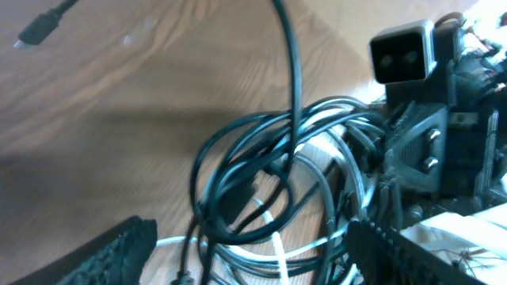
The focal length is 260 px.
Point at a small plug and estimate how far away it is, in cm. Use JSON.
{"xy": [43, 24], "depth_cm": 32.7}
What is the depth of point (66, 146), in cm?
28.1
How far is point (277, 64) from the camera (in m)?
0.559
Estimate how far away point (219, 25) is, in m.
0.514
